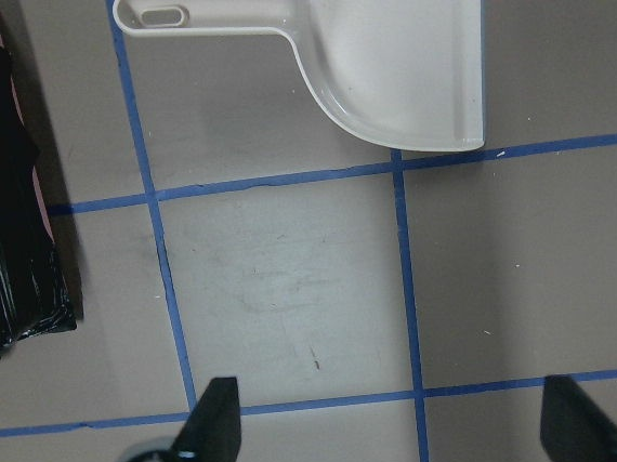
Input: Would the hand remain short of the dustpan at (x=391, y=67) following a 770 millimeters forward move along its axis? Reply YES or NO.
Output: NO
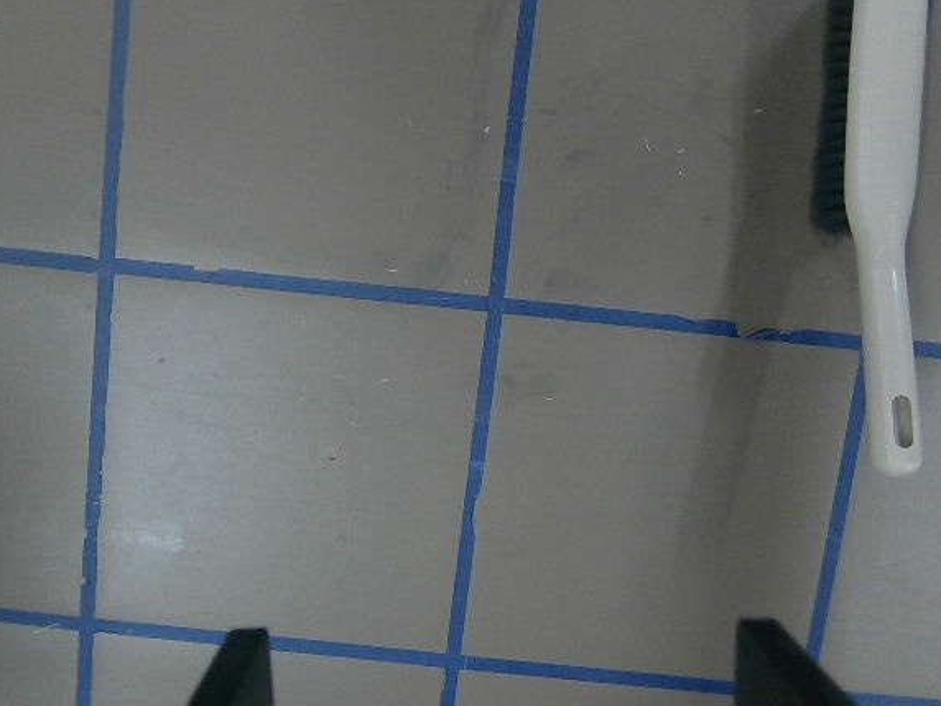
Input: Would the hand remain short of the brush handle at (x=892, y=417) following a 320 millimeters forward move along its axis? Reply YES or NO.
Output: NO
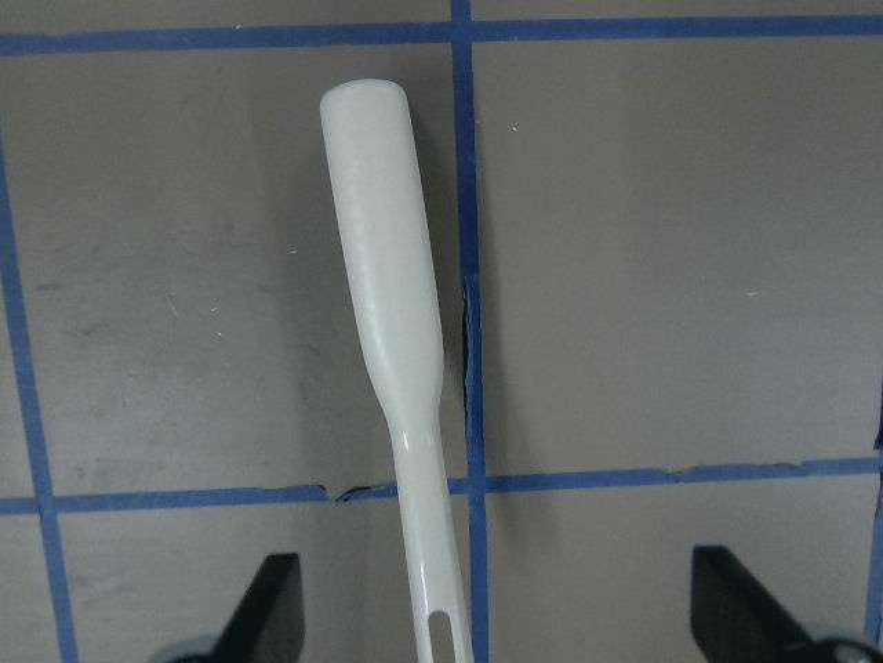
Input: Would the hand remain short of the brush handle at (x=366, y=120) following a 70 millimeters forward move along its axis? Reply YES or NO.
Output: YES
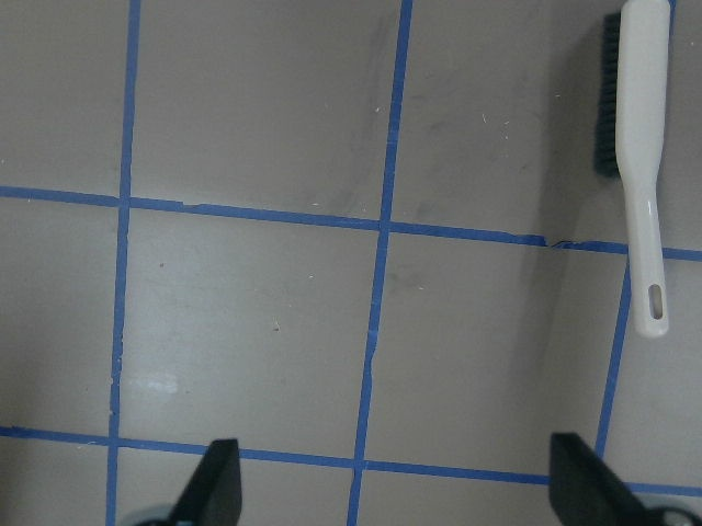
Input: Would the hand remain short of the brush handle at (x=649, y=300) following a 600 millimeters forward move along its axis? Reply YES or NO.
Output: NO
